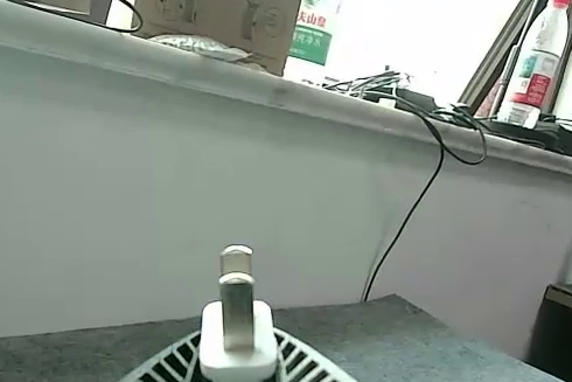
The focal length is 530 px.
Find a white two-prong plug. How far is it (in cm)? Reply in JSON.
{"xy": [236, 327], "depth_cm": 11.3}
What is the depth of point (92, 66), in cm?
43.5
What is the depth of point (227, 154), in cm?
54.6
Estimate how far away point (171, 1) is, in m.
0.50
